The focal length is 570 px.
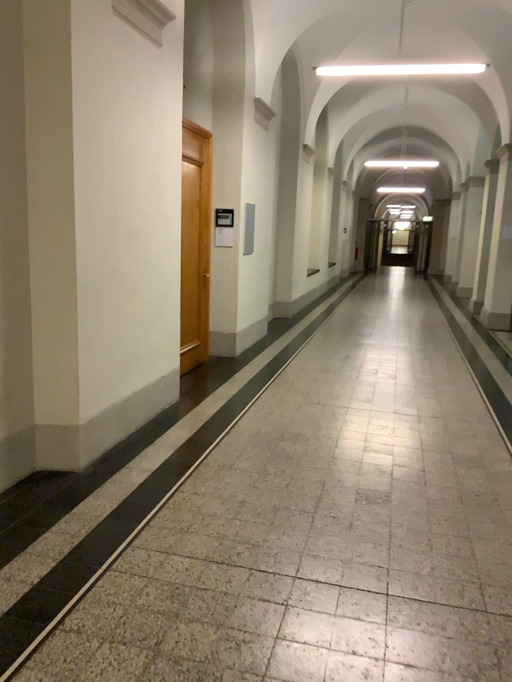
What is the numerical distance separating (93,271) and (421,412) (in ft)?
9.74

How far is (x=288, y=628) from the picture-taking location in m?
2.20

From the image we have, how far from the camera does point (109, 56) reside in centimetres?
352

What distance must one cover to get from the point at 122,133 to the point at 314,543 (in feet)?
9.28

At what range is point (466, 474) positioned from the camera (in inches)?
145

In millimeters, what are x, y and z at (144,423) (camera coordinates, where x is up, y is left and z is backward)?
(-702, 864, -4422)

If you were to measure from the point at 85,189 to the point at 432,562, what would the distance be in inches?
109

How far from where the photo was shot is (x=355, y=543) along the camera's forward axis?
2826 mm

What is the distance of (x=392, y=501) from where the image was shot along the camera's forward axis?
330cm

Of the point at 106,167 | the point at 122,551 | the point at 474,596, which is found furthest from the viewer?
the point at 106,167

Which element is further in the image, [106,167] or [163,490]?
[106,167]

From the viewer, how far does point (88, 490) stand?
3.28 m

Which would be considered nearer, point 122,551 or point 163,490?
point 122,551

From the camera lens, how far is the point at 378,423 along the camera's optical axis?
459 cm

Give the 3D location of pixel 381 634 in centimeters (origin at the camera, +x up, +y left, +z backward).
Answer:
(-116, -49, -219)

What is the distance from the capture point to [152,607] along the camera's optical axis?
2291 mm

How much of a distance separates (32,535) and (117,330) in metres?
1.54

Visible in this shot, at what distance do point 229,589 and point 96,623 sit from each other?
1.83 feet

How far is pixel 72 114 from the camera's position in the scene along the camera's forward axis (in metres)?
3.23

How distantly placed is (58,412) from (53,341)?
0.45 meters

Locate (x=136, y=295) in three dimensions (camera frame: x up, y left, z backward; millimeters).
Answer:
(277, 872, -4164)

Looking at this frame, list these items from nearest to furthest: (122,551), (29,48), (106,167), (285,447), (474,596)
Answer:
(474,596) → (122,551) → (29,48) → (106,167) → (285,447)
